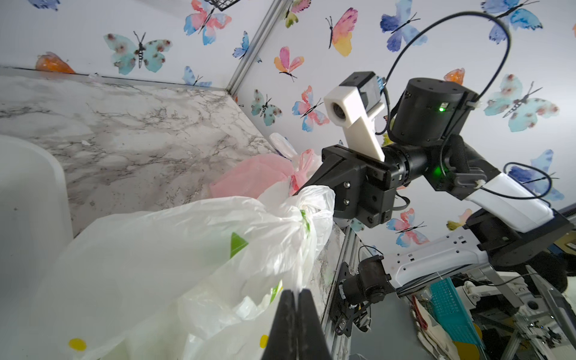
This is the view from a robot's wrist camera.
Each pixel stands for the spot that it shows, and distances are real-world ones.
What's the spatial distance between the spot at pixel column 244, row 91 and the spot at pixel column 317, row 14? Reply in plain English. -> 37.4 cm or so.
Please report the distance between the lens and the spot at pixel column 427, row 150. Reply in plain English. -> Approximately 24.1 cm.
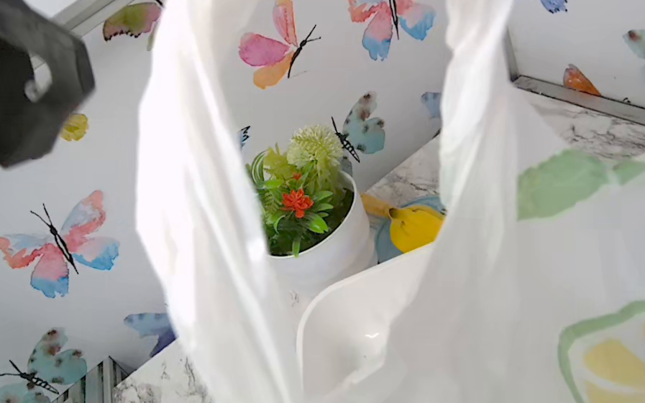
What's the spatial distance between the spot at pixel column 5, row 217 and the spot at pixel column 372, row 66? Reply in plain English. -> 52.8 cm or so.
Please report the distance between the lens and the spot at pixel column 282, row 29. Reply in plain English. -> Approximately 63.4 cm.
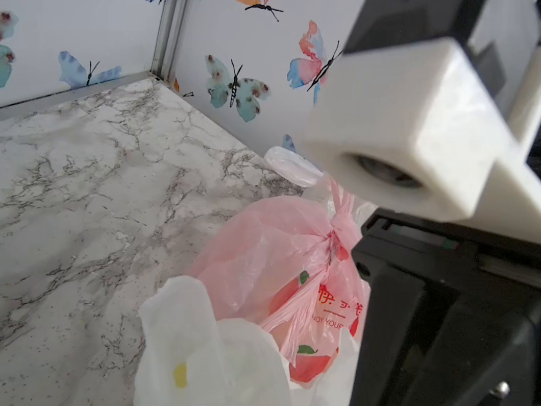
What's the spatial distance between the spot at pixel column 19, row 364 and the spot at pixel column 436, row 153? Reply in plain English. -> 38.3 cm or so.
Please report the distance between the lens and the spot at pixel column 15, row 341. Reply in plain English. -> Approximately 32.5 cm.
